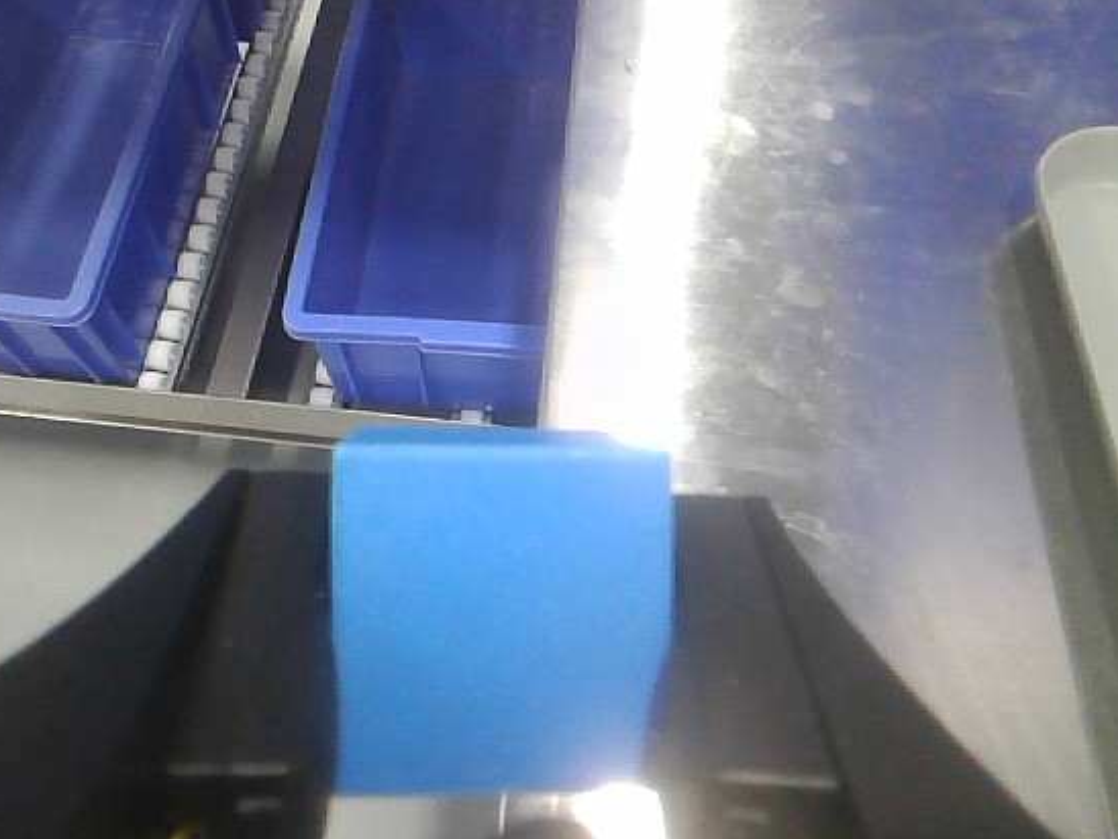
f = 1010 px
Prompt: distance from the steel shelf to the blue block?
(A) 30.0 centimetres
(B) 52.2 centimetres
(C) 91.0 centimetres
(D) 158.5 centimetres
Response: (C)

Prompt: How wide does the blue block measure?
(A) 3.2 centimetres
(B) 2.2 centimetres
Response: (A)

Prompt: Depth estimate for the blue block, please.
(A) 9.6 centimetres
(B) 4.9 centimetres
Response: (A)

